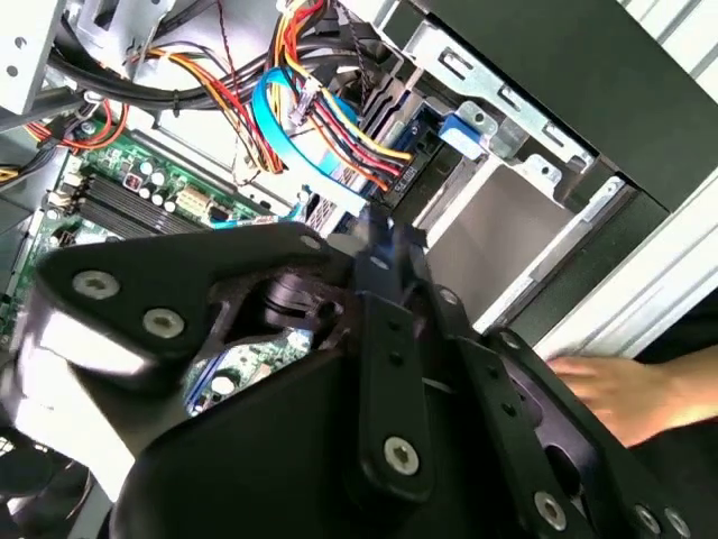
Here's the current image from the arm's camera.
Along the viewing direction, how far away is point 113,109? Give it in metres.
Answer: roughly 0.289 m
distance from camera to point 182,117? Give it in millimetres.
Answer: roughly 306 mm
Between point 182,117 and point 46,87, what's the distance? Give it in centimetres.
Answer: roughly 8.4 cm
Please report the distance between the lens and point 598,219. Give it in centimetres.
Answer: roughly 17.8 cm
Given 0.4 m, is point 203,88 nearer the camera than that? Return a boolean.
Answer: true
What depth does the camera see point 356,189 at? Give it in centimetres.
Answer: roughly 19.0 cm
